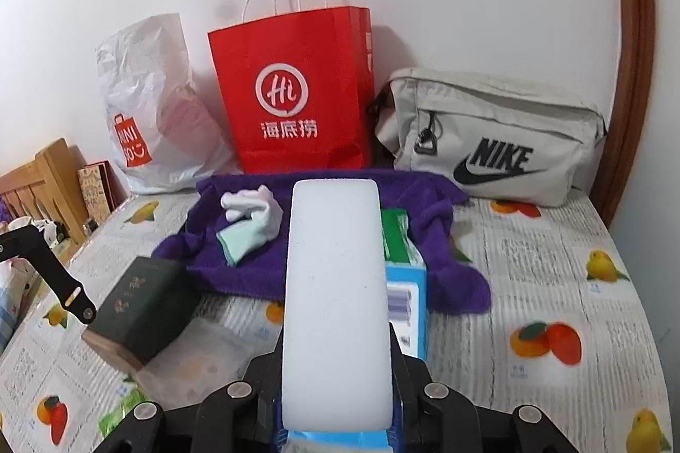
**Question:** To drag a cursor across this photo from the white sponge block at [335, 379] to the green packet at [132, 395], which way would you move the mouse, left or right?
**Answer:** left

**Question:** With two side-by-side cameras at this spot, which would have the smaller pixel offset between views: the green packet at [132, 395] or the white sponge block at [335, 379]?
**Answer:** the green packet

**Question:** Going by the picture, should the green packet at [132, 395] be shifted right or left to make it less off-centre?
**Answer:** right

